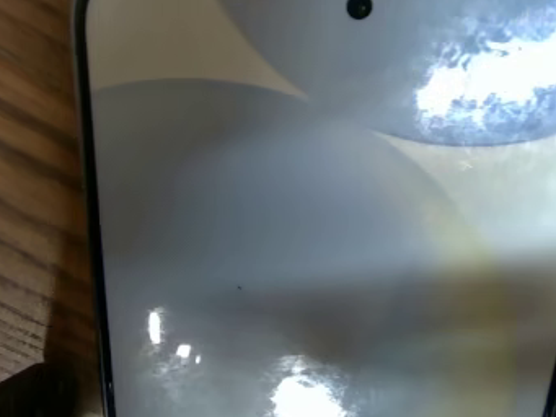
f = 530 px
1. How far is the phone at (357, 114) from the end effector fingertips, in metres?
approx 0.051 metres
